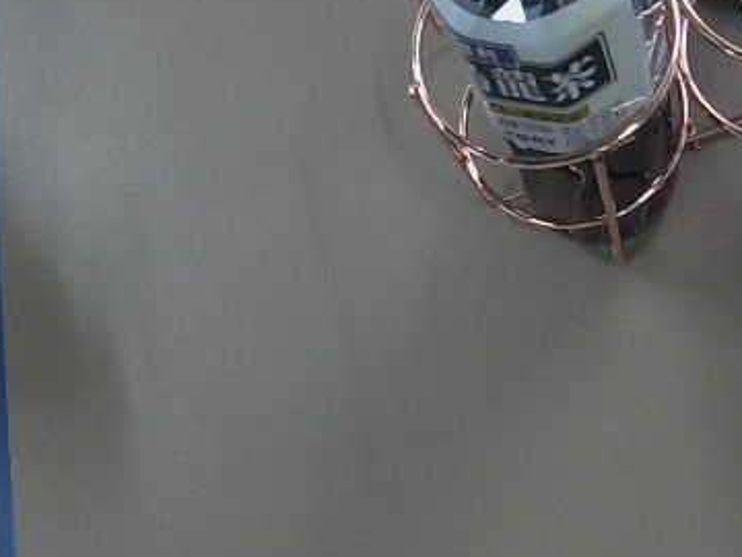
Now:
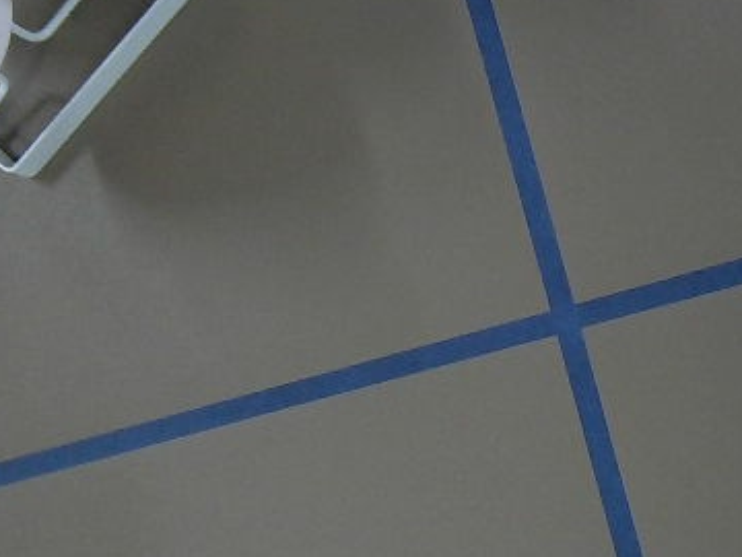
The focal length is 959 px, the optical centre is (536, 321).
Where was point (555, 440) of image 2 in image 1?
out of view
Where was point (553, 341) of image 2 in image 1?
out of view
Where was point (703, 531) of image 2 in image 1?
out of view
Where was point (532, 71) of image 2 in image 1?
[31, 542]
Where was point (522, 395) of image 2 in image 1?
out of view
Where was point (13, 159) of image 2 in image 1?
out of view
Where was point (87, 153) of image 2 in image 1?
out of view
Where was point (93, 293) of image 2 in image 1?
out of view
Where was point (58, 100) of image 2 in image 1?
out of view
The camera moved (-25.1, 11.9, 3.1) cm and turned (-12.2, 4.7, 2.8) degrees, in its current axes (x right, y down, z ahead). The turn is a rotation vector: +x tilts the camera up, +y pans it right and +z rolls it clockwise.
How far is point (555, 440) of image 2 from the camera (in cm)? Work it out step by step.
Same point in image 1: out of view, so can't triangulate
Depth: about 37.8 cm
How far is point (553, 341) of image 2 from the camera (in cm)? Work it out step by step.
Same point in image 1: out of view, so can't triangulate
Depth: about 37.8 cm
